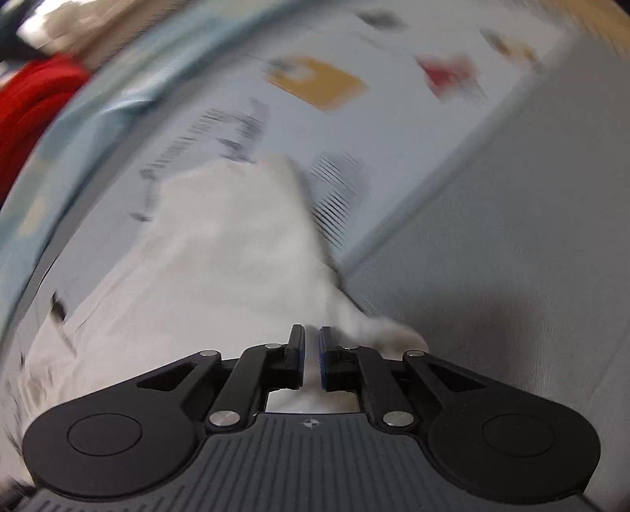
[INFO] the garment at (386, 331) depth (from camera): 17.3 centimetres.
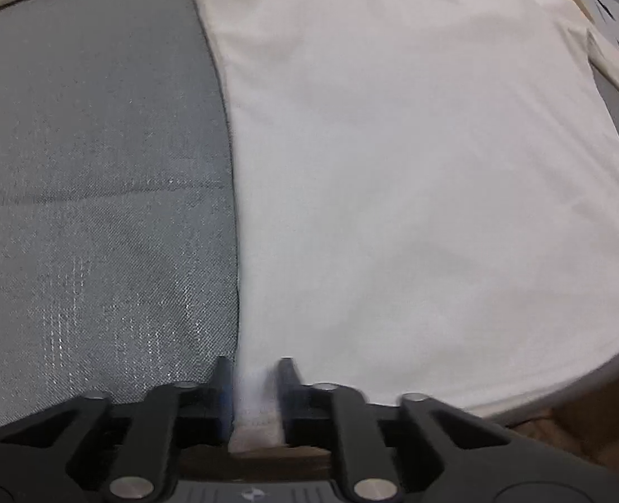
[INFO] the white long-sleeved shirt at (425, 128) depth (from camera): 24.1 centimetres.
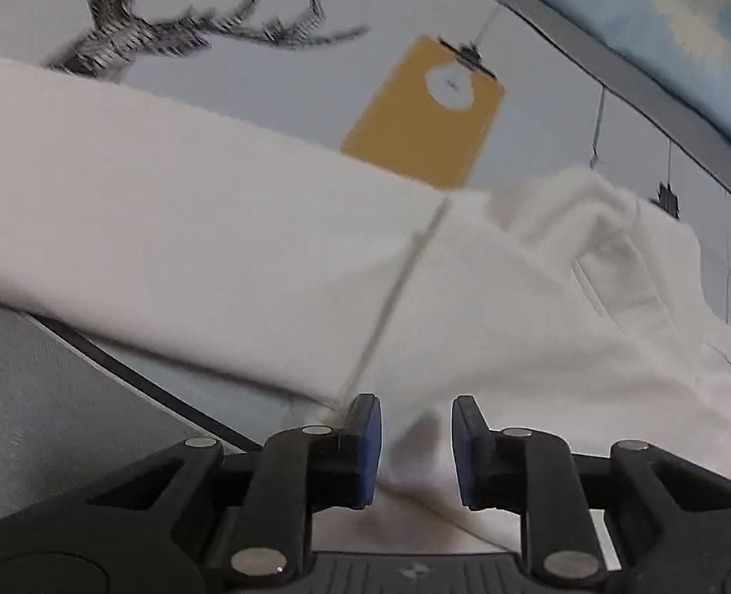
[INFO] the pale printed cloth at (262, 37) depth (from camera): 25.2 centimetres.
